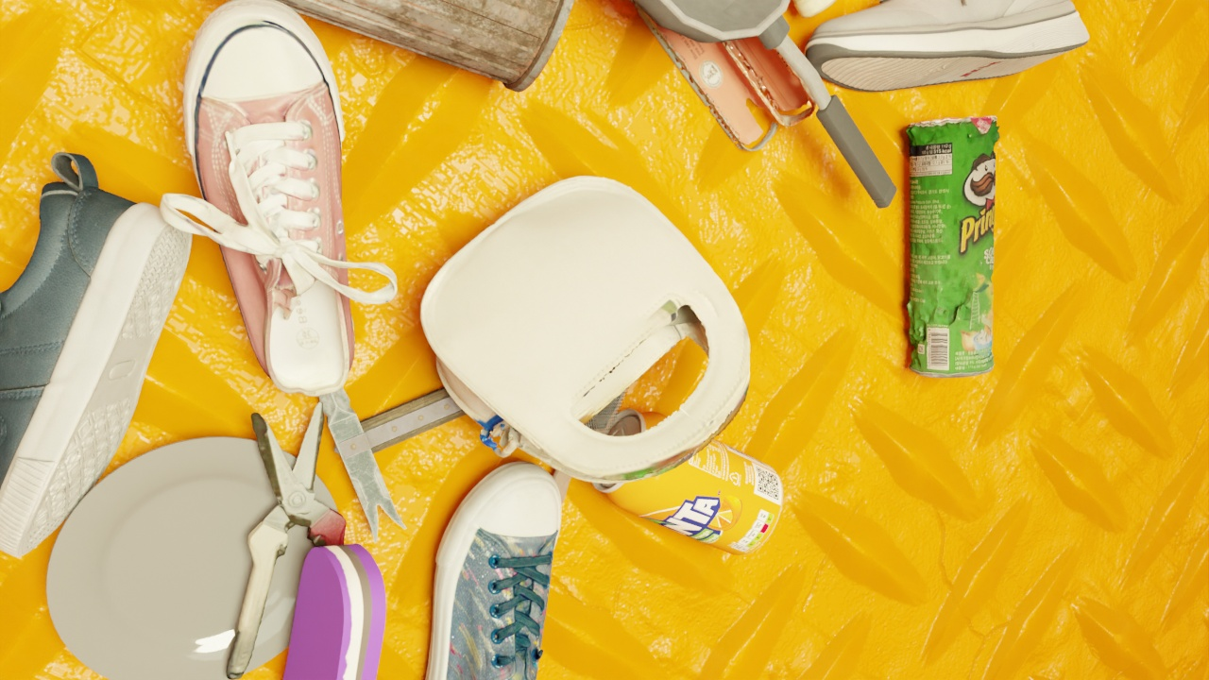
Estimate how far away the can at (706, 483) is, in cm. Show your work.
Edge pixels: (607, 432), (781, 511)
Actual size across the view ≈ 15.1 cm
Apparent size = √((781 - 607)² + (511 - 432)²) = 191 px
Focal length ≈ 870 px
Distance from the camera = focal length · actual size / apparent size = 870 · 15.1 / 191 = 68.8 cm
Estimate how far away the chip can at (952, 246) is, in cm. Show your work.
Edge pixels: (952, 119), (953, 377)
Actual size across the view ≈ 22.4 cm
Apparent size = √((953 - 952)² + (377 - 119)²) = 258 px
Distance from the camera = focal length · actual size / apparent size = 870 · 22.4 / 258 = 75.5 cm
